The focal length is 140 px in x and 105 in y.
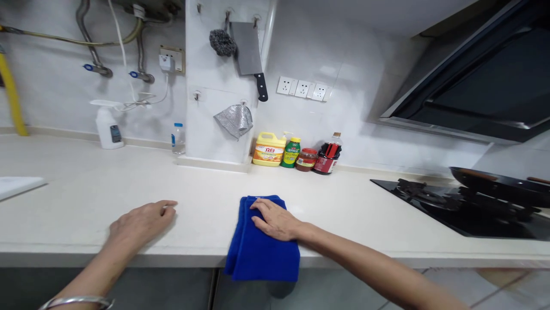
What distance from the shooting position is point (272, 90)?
2.162ft

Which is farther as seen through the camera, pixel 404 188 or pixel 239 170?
pixel 404 188

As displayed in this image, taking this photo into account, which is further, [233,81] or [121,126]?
[121,126]

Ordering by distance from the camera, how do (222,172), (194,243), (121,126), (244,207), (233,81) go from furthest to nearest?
(121,126) → (222,172) → (233,81) → (244,207) → (194,243)

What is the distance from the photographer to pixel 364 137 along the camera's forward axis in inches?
31.76

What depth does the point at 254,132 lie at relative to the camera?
0.749m

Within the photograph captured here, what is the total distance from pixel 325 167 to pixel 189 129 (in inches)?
26.01

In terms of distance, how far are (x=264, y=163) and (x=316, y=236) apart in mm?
509

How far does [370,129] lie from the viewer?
78.6 centimetres

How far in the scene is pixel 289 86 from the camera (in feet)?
2.153

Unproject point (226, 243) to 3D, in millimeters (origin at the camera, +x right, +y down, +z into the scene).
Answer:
(-102, 224, 269)

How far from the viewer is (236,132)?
487 millimetres

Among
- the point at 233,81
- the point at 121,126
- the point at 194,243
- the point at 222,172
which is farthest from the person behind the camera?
the point at 121,126

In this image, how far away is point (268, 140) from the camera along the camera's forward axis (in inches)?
27.45

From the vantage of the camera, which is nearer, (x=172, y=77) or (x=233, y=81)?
(x=233, y=81)

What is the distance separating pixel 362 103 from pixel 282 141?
491mm

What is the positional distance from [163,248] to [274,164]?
0.552 meters

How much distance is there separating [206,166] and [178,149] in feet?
0.887

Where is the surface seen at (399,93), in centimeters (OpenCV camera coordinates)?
(61.0, -41.4, 71.2)

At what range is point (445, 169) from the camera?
1.063 metres

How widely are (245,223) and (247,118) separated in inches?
16.97

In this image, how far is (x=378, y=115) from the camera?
0.762 meters

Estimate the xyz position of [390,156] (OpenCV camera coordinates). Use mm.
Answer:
(710, 17, 894)
